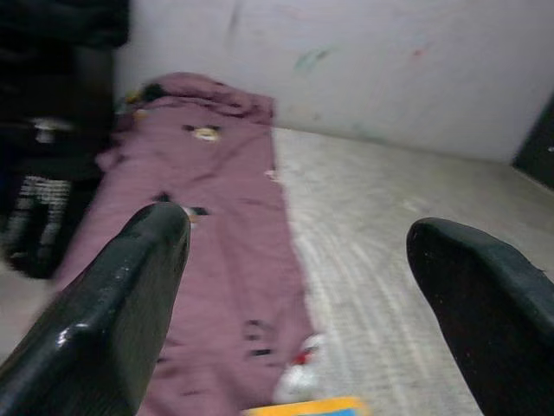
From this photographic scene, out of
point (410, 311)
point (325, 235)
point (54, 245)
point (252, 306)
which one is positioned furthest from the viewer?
point (54, 245)

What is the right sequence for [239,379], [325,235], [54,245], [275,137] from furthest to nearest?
[275,137] → [54,245] → [325,235] → [239,379]

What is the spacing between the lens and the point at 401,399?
52.2cm

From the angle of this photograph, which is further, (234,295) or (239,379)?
(234,295)

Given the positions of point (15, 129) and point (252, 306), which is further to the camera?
point (15, 129)

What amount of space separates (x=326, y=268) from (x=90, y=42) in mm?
817

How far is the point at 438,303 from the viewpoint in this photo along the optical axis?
89mm

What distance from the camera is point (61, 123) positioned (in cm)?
102.0

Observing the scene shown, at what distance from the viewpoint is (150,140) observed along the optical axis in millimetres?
1018

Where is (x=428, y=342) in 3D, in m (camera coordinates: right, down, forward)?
(0.270, 0.244, 0.628)

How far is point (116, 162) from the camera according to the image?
3.085ft

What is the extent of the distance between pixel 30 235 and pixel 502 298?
1.21 m

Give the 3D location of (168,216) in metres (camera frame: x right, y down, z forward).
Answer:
(-0.028, 0.002, 0.091)

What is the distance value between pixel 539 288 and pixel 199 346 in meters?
0.50

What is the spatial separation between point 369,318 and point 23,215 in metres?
0.96

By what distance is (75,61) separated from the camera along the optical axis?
0.94m

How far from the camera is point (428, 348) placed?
24.26 inches

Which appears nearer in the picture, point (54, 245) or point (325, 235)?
point (325, 235)

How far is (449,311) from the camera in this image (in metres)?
0.08

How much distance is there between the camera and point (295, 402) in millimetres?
454

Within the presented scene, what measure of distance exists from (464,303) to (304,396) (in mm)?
445

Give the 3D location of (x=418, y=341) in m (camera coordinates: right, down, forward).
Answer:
(0.251, 0.240, 0.627)

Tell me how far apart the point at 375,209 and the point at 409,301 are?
1.197ft
